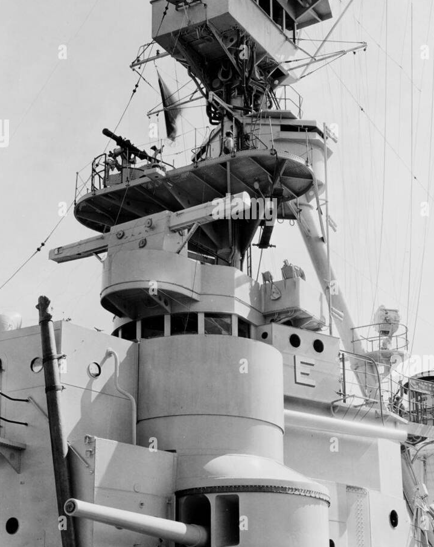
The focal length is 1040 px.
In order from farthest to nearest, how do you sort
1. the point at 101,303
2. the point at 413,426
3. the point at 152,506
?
the point at 413,426
the point at 101,303
the point at 152,506

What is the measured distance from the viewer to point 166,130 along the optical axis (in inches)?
952

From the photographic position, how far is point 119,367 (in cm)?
1812

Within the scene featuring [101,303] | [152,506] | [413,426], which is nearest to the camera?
[152,506]

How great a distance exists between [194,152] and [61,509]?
32.3 feet

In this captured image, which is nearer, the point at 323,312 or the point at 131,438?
the point at 131,438

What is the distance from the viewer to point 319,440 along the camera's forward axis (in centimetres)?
2114

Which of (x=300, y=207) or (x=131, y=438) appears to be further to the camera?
(x=300, y=207)

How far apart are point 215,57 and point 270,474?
9875 millimetres

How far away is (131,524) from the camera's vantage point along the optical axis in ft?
50.5

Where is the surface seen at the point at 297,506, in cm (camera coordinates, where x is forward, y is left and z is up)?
(1686, -131, -375)

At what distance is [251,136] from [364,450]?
276 inches

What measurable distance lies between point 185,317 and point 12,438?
4.22m

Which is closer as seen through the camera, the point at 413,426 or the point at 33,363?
the point at 33,363

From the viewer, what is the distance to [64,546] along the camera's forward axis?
15.4 meters

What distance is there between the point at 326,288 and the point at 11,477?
32.5ft

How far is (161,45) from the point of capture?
22.5 m

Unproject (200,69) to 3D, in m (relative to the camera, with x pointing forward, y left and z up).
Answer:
(22.80, 0.37, 4.49)

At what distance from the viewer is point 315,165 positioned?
79.1 feet

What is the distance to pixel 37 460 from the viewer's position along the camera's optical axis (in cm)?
1682

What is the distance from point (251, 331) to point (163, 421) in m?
3.42

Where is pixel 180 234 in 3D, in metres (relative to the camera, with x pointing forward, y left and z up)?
(19.70, 0.69, 0.74)

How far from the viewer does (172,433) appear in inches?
705
